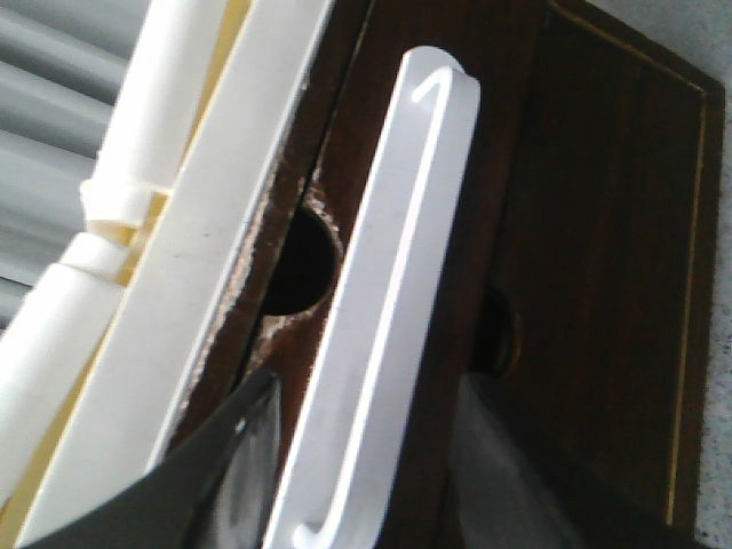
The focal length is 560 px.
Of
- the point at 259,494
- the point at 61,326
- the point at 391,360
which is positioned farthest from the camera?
the point at 61,326

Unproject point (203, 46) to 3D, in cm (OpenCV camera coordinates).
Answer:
(-5.9, -7.4, 20.4)

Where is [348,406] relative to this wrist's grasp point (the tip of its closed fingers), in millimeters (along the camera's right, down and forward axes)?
(-5, 10, 40)

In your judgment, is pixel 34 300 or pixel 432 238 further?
pixel 34 300

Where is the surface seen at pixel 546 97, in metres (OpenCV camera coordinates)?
(0.078, -0.067, 0.246)

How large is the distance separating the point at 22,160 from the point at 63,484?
1.975 feet

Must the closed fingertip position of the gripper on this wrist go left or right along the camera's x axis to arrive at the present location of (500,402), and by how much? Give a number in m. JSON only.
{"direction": "right", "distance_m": 0.024}

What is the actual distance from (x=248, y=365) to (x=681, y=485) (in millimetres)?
178

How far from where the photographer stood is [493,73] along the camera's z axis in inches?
9.06

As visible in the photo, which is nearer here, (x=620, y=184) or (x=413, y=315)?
(x=413, y=315)

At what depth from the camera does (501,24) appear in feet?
0.78

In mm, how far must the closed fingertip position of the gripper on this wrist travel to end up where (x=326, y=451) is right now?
44

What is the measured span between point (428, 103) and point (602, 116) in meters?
0.12

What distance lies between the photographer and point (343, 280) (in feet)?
0.53

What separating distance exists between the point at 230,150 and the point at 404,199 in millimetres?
68

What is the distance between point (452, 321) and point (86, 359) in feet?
0.39

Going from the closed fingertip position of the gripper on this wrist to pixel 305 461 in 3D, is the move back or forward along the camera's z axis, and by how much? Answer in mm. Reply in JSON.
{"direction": "forward", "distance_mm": 35}

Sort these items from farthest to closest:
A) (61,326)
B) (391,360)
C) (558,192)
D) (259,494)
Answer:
(558,192), (61,326), (391,360), (259,494)

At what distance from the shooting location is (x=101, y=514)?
6.6 centimetres

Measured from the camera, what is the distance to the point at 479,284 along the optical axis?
20.4cm

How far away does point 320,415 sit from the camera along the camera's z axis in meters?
0.15

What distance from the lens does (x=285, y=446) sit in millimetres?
177

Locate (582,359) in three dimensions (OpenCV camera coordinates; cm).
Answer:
(8.6, 4.3, 22.4)

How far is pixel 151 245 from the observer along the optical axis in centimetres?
18.4

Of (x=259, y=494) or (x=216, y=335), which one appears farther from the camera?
(x=216, y=335)

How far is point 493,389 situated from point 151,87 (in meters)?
0.16

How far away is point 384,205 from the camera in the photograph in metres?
0.17
